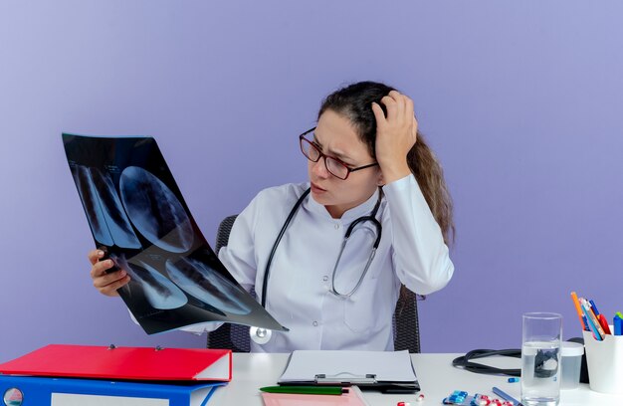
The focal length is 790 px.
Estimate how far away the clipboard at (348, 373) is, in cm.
137.9
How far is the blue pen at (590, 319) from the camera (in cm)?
131.3
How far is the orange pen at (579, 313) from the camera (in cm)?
132.7
